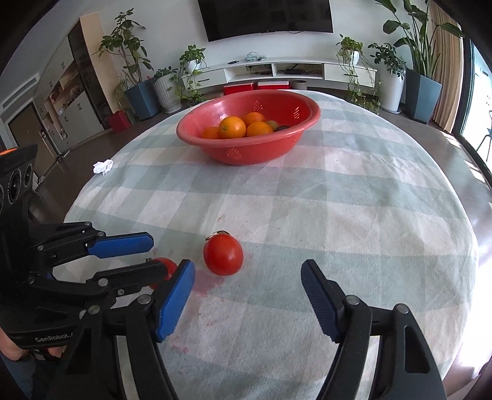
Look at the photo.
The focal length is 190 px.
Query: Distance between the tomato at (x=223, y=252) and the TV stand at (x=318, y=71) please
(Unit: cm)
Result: 216.1 centimeters or so.
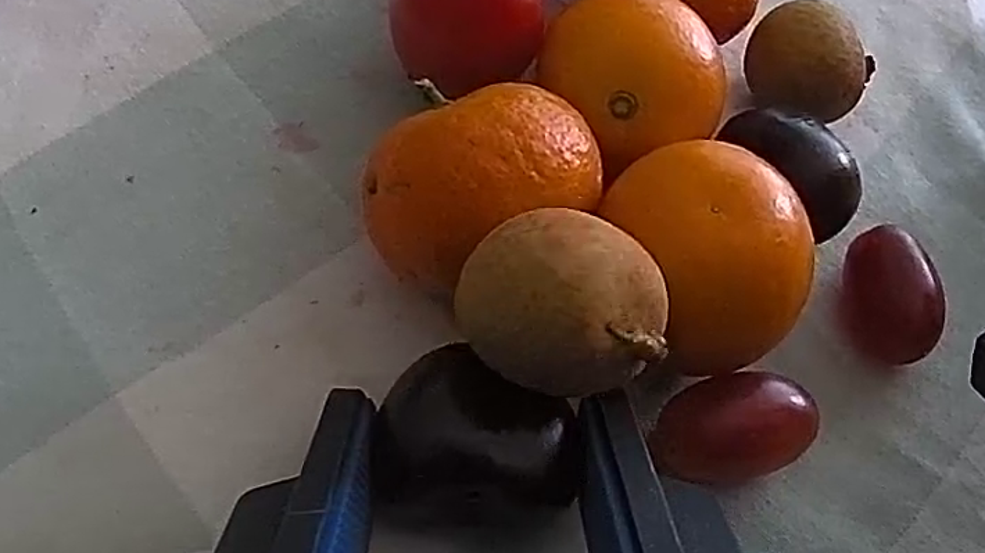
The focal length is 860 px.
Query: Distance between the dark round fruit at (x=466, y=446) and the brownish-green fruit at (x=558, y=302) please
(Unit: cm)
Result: 2.4 centimeters or so.
